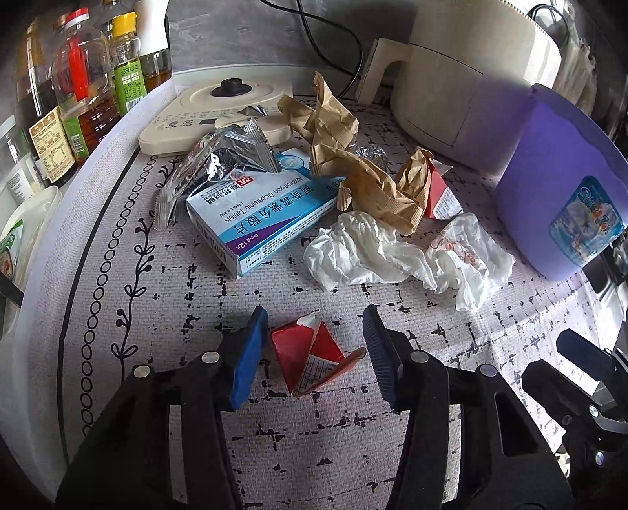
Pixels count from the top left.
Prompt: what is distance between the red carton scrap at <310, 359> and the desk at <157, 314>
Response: 94 mm

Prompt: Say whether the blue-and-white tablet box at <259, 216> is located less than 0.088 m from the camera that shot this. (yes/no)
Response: no

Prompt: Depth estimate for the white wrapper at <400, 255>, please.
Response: The camera is 146 mm from the white wrapper at <400, 255>.

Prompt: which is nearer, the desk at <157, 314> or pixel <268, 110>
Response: The desk at <157, 314>, by the look of it.

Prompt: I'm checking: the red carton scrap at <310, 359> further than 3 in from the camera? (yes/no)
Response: yes

